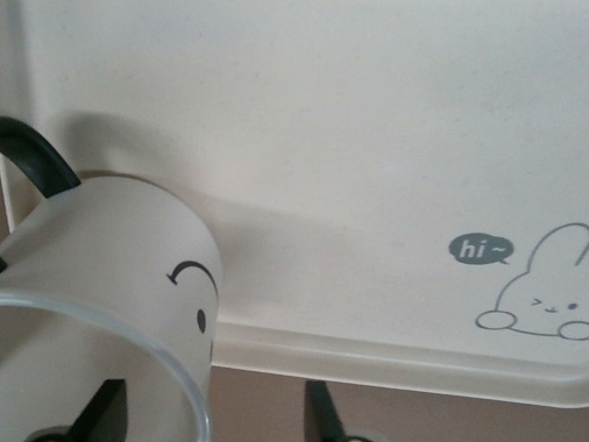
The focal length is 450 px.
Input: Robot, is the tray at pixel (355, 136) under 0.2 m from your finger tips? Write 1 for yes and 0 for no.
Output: 1
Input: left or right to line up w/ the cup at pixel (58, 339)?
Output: left
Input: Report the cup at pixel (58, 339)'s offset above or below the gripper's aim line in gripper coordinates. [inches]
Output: 0.8 up
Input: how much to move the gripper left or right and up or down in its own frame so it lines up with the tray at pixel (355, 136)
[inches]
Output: 2.1 to the right, 4.0 up
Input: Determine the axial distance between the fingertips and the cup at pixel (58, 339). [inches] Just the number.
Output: 1.1
